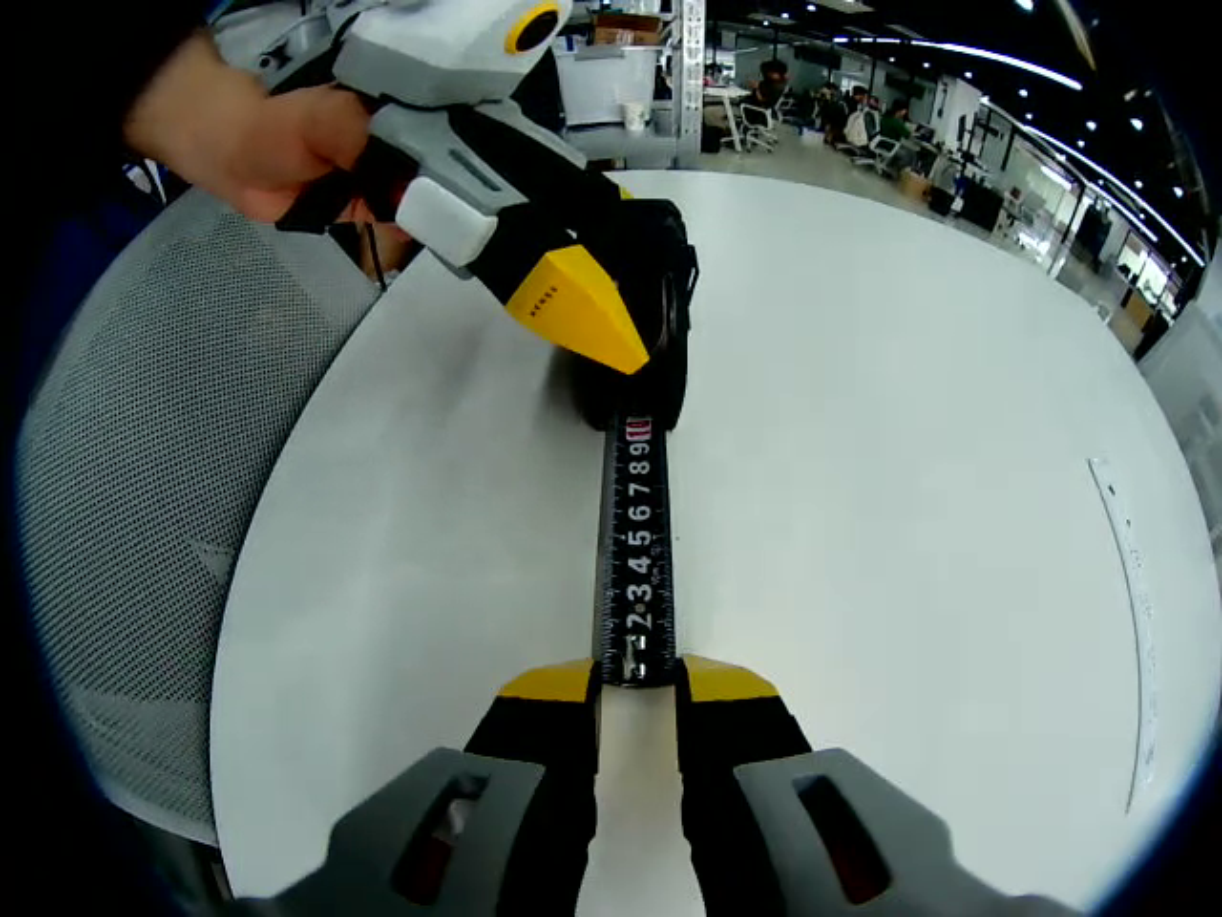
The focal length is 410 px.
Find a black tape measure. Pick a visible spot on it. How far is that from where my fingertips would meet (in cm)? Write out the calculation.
Where the fingertips would meet: at (638, 653), depth ~ 12.5 cm
Black tape measure: at (634, 616), depth ~ 12.0 cm
Forward = object depth - fingertip depth = 12.0 - 12.5 = -0.5 cm
Right of the fingertips ~ -0.1 cm
Down from the fingertips ~ -1.6 cm
Total distance = sqrt(forward**2 + right**2 + down**2) = sqrt((-0.5)**2 + (-0.1)**2 + (-1.6)**2) = 1.7 cm
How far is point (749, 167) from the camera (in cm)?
280.7
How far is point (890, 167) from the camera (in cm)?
299.0
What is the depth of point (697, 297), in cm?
23.7
